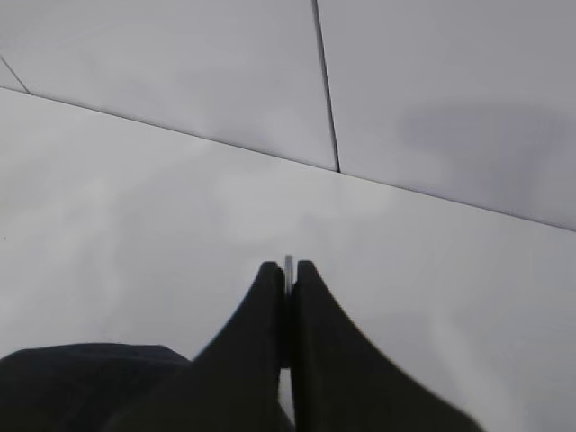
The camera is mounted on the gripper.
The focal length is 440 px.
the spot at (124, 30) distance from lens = 361 millimeters
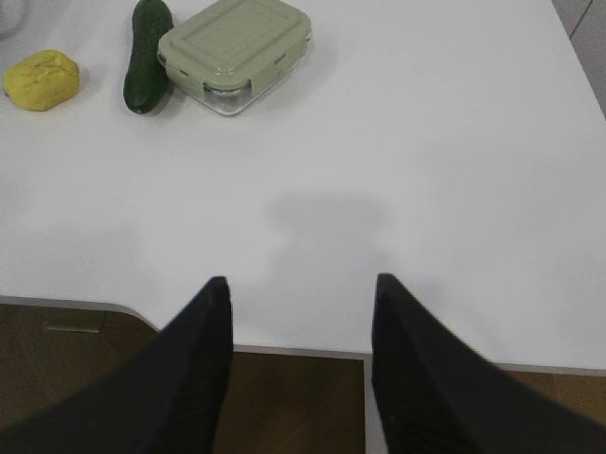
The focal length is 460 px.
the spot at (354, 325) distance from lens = 346 millimeters
